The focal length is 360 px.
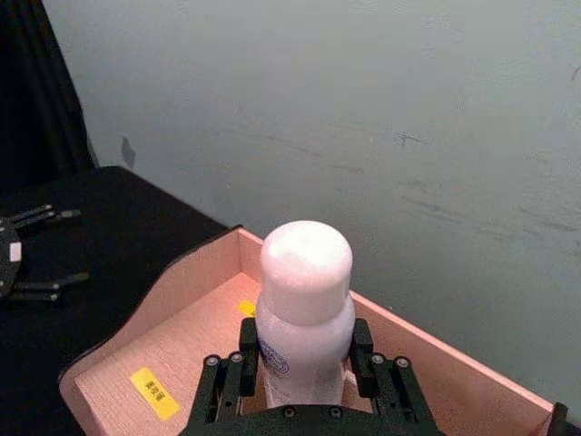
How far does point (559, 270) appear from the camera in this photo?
0.283 metres

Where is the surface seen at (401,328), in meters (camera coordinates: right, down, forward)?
(0.080, 0.077, 0.250)

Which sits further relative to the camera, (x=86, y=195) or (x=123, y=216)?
(x=86, y=195)

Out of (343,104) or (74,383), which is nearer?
(74,383)

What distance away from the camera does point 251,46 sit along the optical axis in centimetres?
40.4

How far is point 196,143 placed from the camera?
1.862 ft

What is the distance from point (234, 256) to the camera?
1.187 feet

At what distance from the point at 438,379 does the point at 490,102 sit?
0.674 feet

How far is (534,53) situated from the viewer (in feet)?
0.779

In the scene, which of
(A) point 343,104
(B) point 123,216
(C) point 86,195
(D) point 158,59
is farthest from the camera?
(C) point 86,195

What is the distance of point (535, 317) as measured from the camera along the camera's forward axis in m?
0.312

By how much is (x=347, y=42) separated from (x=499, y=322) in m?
0.299

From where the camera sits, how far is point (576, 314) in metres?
0.289

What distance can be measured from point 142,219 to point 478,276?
20.69 inches

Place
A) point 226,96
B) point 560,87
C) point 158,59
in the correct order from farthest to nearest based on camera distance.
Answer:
point 158,59 → point 226,96 → point 560,87

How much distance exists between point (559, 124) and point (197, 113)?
44.1 cm

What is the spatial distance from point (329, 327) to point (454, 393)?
0.164 meters

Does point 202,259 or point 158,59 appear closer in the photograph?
point 202,259

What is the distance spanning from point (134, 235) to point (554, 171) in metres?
0.555

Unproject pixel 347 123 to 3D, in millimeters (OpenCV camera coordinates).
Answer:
(60, -95, 361)

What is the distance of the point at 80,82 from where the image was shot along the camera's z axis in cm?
78.5

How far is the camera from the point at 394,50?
299mm

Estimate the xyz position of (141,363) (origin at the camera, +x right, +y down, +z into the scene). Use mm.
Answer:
(-118, 117, 285)
